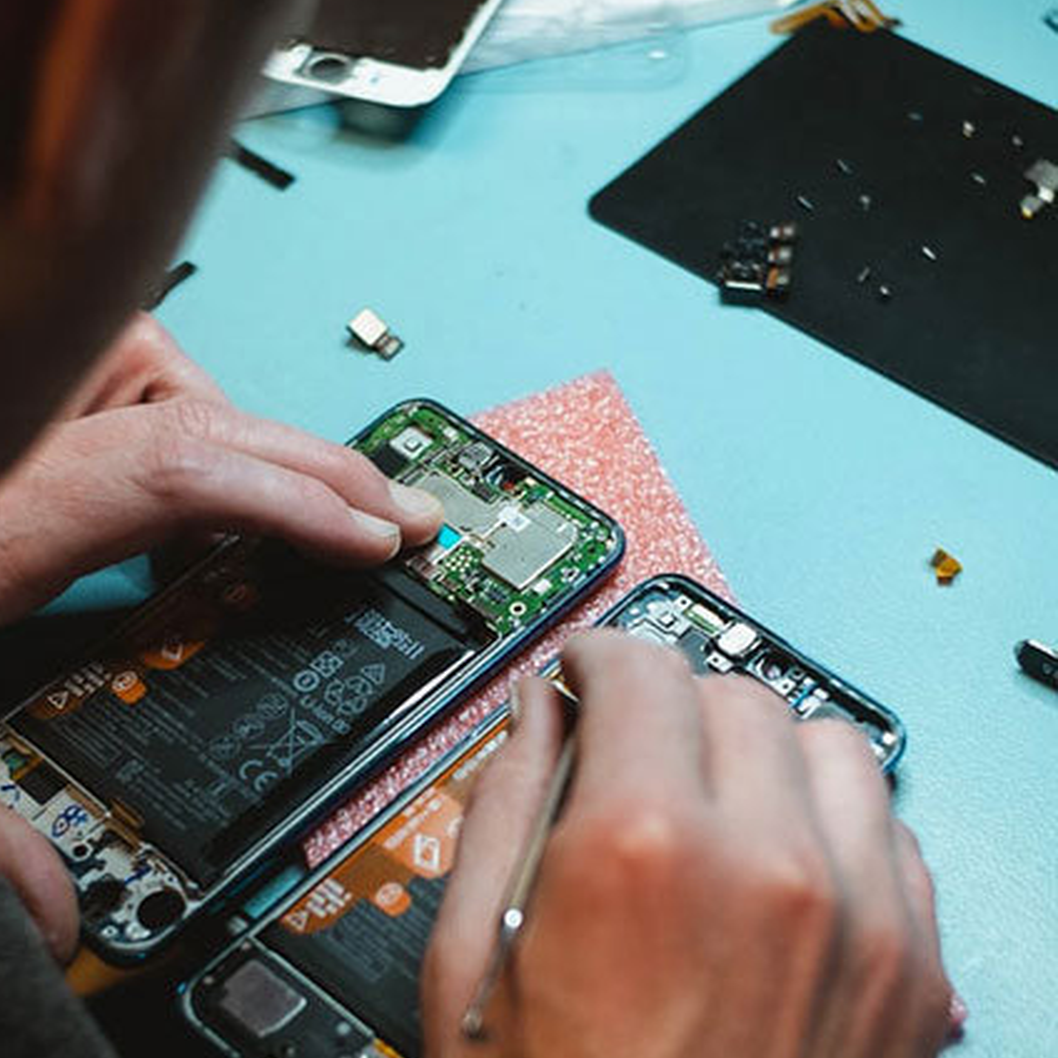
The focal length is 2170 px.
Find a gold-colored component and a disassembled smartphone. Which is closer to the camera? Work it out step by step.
Gold-colored component: pixel (839, 16), depth ≈ 60.3 cm
Disassembled smartphone: pixel (390, 897), depth ≈ 43.7 cm
Comparison: 43.7 < 60.3
Answer: disassembled smartphone
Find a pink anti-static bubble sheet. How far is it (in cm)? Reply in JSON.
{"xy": [620, 487], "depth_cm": 50.7}
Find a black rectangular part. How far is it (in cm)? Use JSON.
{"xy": [253, 712], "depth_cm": 45.9}
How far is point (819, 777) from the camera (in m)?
0.389
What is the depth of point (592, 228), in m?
0.560
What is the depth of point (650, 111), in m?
0.587
